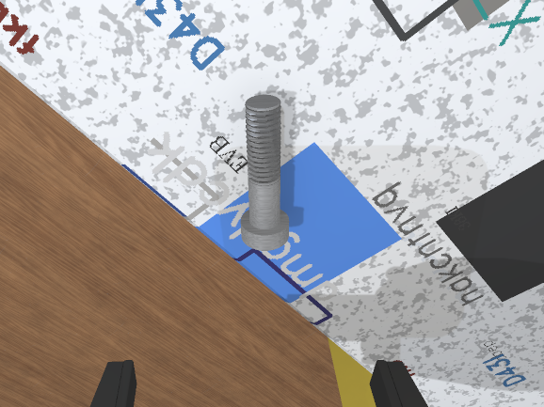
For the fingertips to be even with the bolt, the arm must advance 0.019 m.
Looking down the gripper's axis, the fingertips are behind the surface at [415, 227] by 0.028 m.
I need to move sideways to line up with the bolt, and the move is 0.001 m to the right.
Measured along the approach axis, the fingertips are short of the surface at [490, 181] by 0.028 m.
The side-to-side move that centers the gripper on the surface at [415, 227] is 0.045 m to the right.
